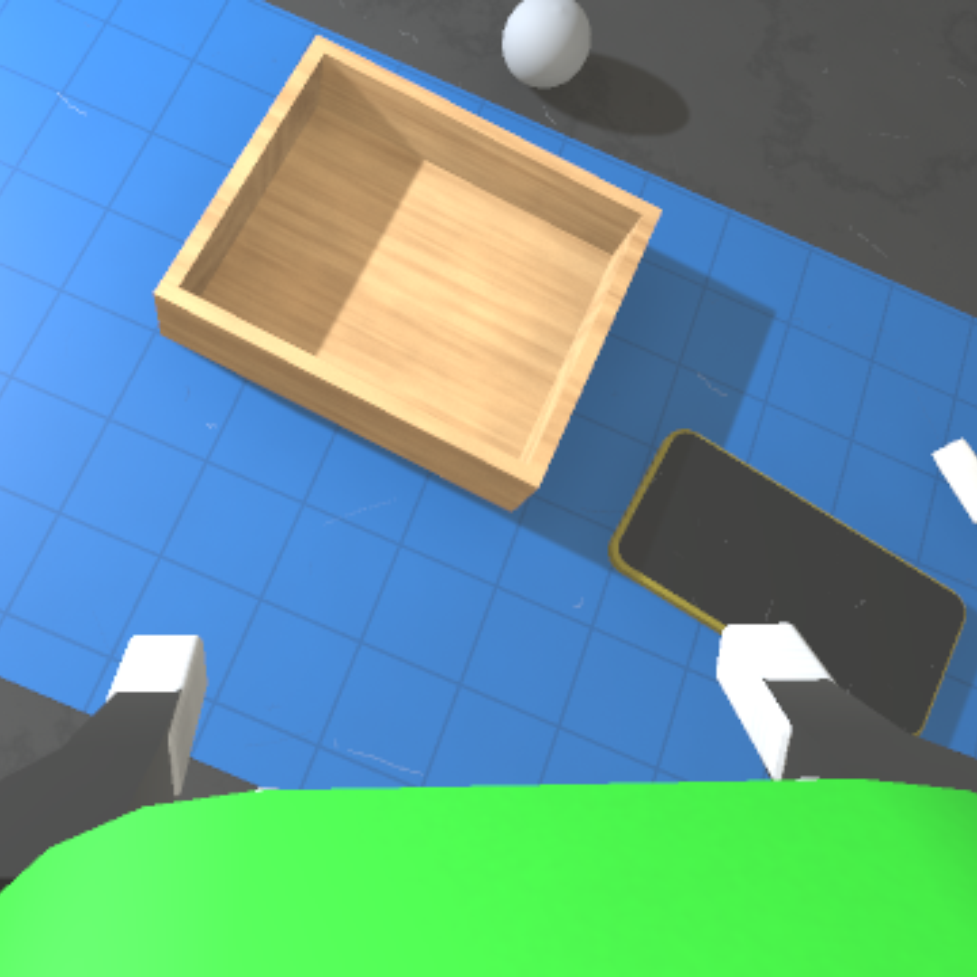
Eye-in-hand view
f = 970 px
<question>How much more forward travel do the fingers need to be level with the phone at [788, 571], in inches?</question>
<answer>10.0in</answer>
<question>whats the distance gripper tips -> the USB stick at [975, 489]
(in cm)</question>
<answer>39.9cm</answer>
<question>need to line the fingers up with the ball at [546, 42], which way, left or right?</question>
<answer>right</answer>
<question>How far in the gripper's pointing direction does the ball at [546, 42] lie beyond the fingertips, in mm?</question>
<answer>372mm</answer>
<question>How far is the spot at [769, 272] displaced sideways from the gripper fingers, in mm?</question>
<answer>right by 175mm</answer>
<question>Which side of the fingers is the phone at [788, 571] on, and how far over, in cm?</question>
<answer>right by 16.2cm</answer>
